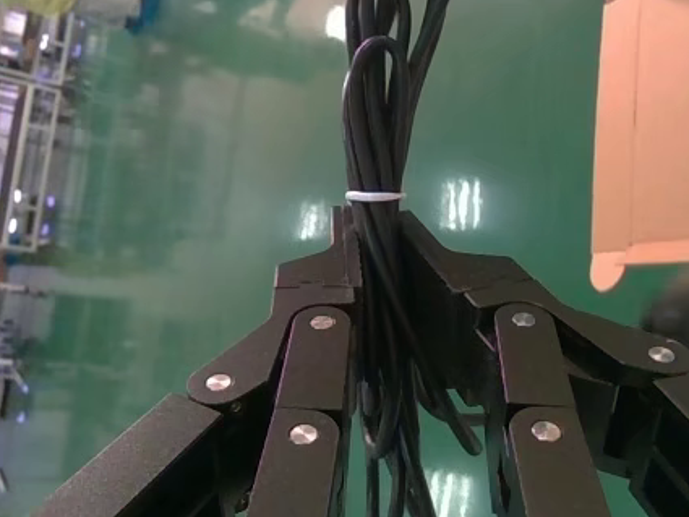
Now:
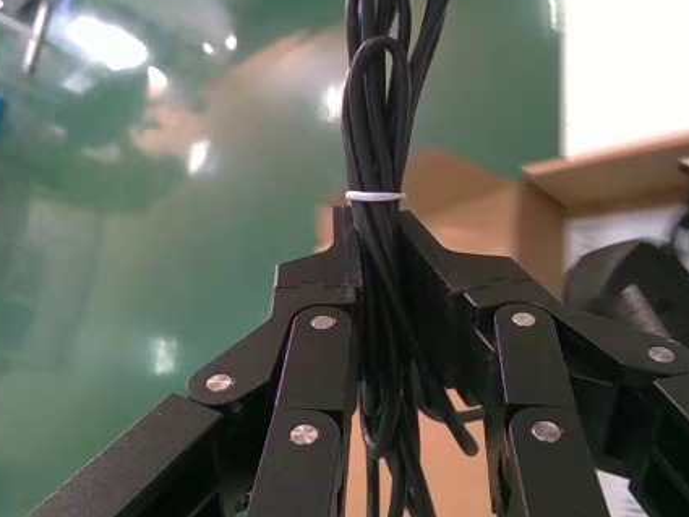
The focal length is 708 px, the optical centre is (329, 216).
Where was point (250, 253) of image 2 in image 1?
hidden
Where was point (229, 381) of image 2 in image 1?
on the gripper
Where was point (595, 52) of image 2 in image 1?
out of view
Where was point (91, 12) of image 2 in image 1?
out of view
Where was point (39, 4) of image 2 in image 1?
out of view
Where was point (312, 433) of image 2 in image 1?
on the gripper
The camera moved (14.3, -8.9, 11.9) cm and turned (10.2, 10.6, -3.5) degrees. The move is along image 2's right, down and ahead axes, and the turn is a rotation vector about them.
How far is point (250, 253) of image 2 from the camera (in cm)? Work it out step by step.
In image 1: hidden, so can't triangulate
Depth ≈ 206.9 cm
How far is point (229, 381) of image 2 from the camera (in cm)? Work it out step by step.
In image 1: it moves with the camera, so can't triangulate
Depth ≈ 10.8 cm
